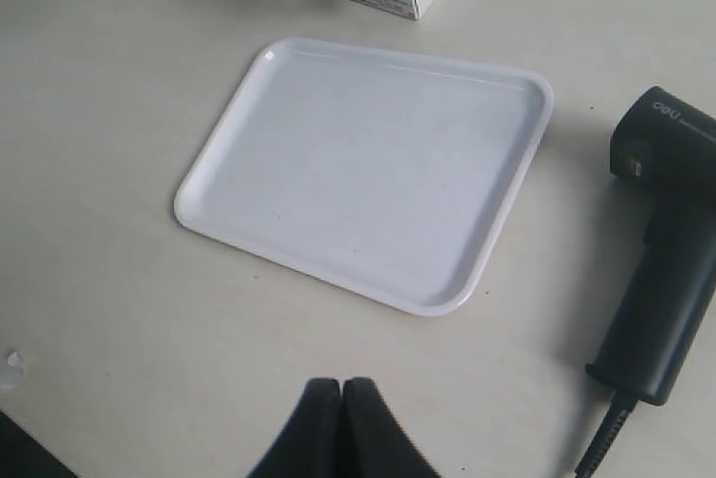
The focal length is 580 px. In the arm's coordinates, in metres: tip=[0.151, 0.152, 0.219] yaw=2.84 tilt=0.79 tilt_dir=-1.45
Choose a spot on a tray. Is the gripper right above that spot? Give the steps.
Tray: pixel (361, 167)
Going straight down, the gripper lands at: (493, 456)
Gap right in the image ~ -0.083 m
Gap up in the image ~ 0.208 m
Image right, in the arm's axes = (cos(yaw), sin(yaw)) = (cos(2.84), sin(2.84)) = (-0.955, 0.297)
Image up, in the arm's axes = (-sin(yaw), cos(yaw)) = (-0.297, -0.955)
Move = gap right * image right + gap up * image up = -0.083 * (-0.955, 0.297) + 0.208 * (-0.297, -0.955) = (0.017, -0.223) m
Target = tip + move = (0.151, 0.152) + (0.017, -0.223) = (0.168, -0.071) m
Length of the move = sqrt(0.017**2 + (-0.223)**2) = 0.224 m
Lined up (within 0.02 m)? 0.224 >= 0.02, so no
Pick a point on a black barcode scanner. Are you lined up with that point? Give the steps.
Black barcode scanner: pixel (664, 138)
Going straight down, the gripper lands at: (493, 456)
Gap right in the image ~ 0.104 m
Gap up in the image ~ 0.155 m
Image right, in the arm's axes = (cos(yaw), sin(yaw)) = (cos(2.84), sin(2.84)) = (-0.955, 0.297)
Image up, in the arm's axes = (-sin(yaw), cos(yaw)) = (-0.297, -0.955)
Move = gap right * image right + gap up * image up = 0.104 * (-0.955, 0.297) + 0.155 * (-0.297, -0.955) = (-0.145, -0.117) m
Target = tip + move = (0.151, 0.152) + (-0.145, -0.117) = (0.006, 0.035) m
Length of the move = sqrt((-0.145)**2 + (-0.117)**2) = 0.186 m
Lined up (within 0.02 m)? 0.186 >= 0.02, so no
